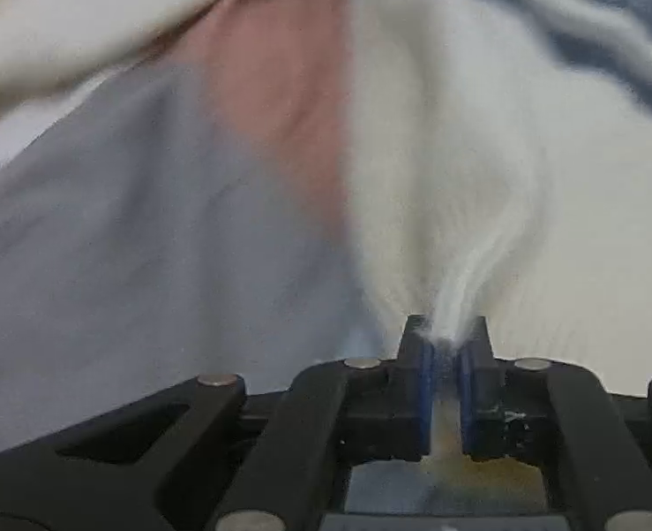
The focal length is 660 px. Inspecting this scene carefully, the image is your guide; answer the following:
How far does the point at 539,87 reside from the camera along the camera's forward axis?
0.32 m

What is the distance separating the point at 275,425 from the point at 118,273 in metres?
0.15

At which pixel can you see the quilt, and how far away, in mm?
(34, 242), 226 mm

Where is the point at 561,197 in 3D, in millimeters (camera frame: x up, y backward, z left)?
(29, -271, -102)

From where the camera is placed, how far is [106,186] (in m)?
0.24

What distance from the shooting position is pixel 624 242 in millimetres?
262

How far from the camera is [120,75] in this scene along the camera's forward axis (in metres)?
0.28

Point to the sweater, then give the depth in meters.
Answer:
(624, 154), 0.298 meters

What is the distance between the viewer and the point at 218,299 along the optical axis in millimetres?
224

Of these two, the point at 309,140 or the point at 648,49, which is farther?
the point at 648,49

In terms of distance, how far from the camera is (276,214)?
0.25 m

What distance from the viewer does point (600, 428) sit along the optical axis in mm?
81

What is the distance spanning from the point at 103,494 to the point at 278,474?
0.02m

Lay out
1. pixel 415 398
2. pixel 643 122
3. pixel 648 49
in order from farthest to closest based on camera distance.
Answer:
pixel 648 49 → pixel 643 122 → pixel 415 398

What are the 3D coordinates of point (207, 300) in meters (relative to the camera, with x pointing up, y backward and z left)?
(-0.012, -0.223, 0.040)

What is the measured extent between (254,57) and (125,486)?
255mm

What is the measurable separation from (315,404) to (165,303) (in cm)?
13.6

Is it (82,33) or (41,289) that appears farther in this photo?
(82,33)

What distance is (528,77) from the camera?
319 mm
